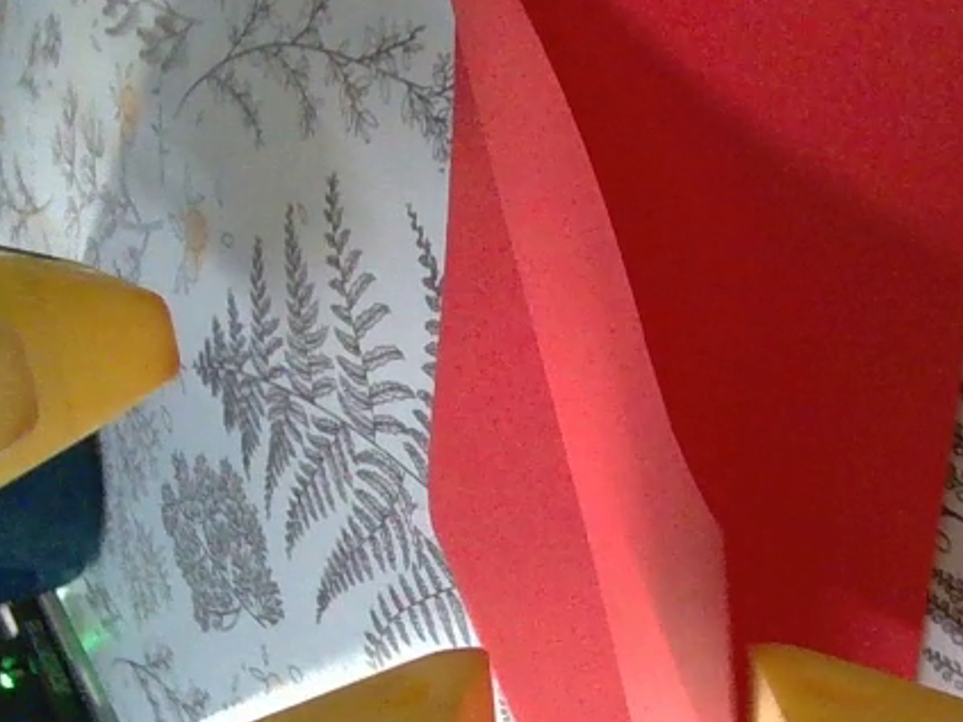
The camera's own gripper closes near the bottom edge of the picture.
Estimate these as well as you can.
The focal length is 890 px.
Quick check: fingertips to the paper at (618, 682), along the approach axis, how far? Approx. 3 cm.
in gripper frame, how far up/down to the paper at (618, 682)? 3 cm down.
